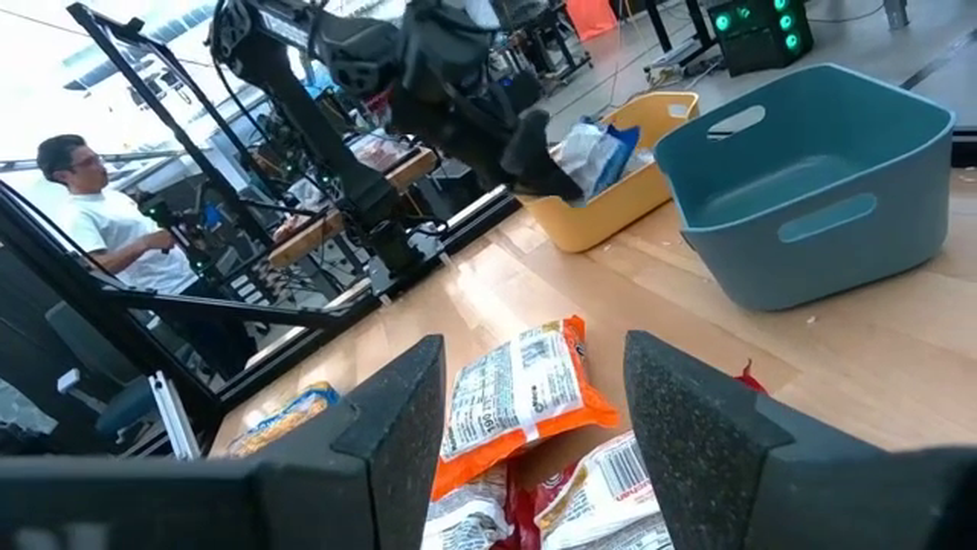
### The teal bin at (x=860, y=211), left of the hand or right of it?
Right.

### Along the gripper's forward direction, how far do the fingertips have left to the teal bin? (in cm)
17.2 cm.

